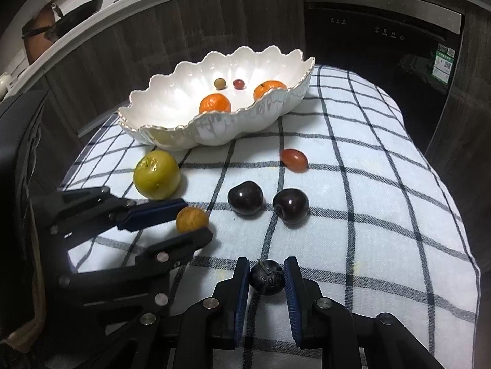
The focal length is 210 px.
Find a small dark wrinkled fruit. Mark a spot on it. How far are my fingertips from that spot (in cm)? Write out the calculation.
Where the fingertips would meet: pixel (268, 264), depth: about 12.9 cm
Small dark wrinkled fruit: pixel (266, 277), depth: about 10.9 cm
Forward = object depth - fingertip depth = 10.9 - 12.9 = -2.0 cm
Right of the fingertips: about -0.1 cm
Down from the fingertips: about 0.1 cm
Straight-line distance = sqrt(forward^2 + right^2 + down^2) = sqrt((-2.0)^2 + (-0.1)^2 + 0.1^2) = 2.0 cm
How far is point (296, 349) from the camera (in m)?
0.107
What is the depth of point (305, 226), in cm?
16.1
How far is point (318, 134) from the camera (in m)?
0.230
